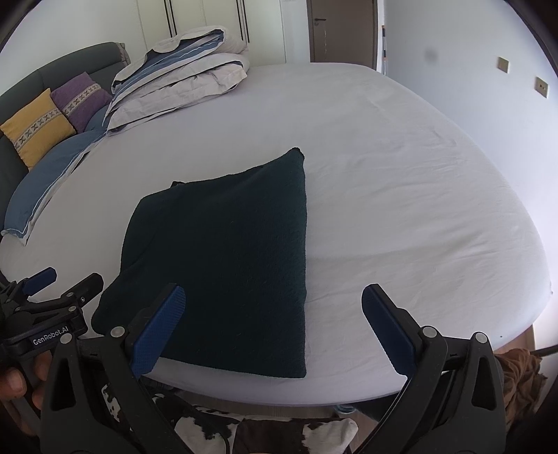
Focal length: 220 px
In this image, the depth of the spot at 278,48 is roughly 173.8 cm.
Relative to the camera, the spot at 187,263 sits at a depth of 21.1 cm.
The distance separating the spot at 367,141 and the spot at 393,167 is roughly 9.8 cm.
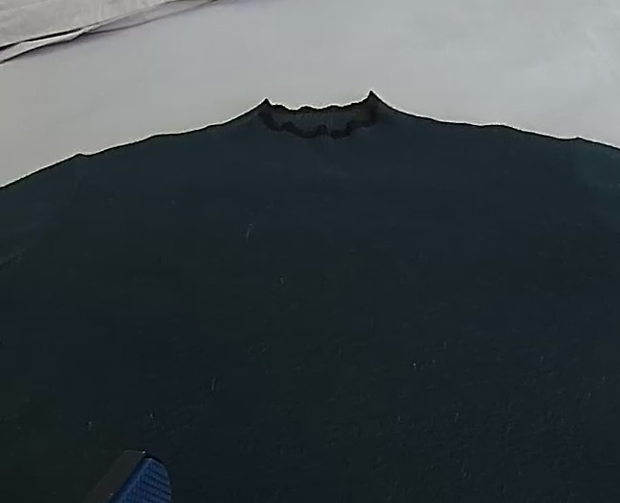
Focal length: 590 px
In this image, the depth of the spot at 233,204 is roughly 40.1 cm.
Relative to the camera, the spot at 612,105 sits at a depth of 47.8 cm.
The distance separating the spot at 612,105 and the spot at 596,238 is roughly 21.4 cm.
